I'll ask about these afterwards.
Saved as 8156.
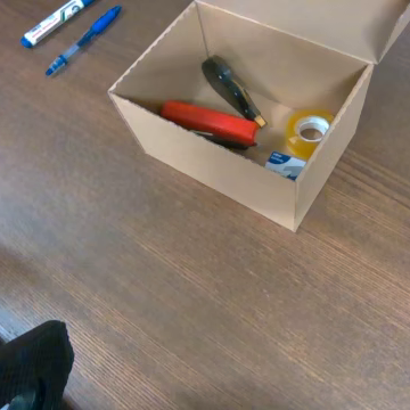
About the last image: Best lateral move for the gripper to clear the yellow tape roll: left.
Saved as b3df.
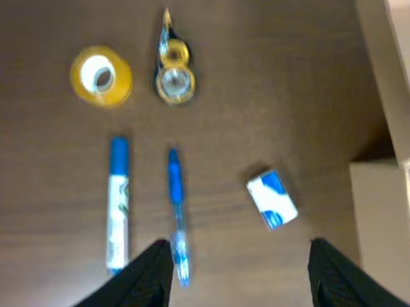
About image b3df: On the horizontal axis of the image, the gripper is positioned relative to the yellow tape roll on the right.
